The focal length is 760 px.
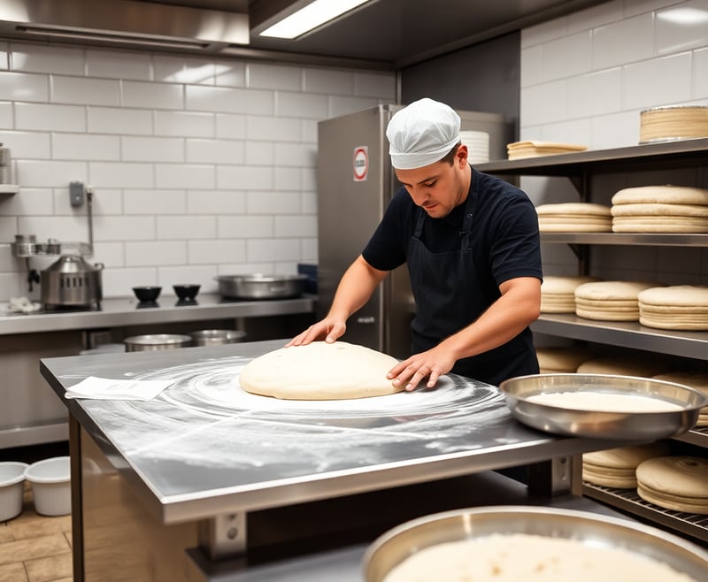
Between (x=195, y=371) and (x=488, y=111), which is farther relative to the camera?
(x=488, y=111)

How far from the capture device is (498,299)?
2.07 m

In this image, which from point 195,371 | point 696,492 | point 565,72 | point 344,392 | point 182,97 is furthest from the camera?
point 182,97

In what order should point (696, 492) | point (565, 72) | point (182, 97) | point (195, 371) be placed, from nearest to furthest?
point (195, 371) < point (696, 492) < point (565, 72) < point (182, 97)

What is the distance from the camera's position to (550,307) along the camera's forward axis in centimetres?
323

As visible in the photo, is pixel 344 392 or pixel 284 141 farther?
pixel 284 141

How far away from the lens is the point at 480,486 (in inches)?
62.6

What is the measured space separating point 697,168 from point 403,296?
1537 mm

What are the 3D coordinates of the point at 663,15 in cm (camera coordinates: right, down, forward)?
(130, -116, 321)

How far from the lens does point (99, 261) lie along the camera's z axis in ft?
14.1

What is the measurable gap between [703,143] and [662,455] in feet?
4.07

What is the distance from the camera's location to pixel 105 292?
4.35 meters

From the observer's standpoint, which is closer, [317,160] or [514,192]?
[514,192]

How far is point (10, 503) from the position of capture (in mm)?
3357

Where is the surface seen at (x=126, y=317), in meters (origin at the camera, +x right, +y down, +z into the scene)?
(-1.14, 0.14, 3.83)

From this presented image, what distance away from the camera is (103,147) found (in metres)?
4.28

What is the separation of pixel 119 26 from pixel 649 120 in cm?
250

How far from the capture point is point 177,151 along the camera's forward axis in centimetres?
449

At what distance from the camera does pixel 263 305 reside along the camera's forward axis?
13.8 feet

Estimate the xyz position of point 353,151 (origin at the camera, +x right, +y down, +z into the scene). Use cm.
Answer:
(0, -74, 404)

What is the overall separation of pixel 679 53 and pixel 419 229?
1.57m

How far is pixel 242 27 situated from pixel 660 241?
91.1 inches

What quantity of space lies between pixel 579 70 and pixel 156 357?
8.25 ft
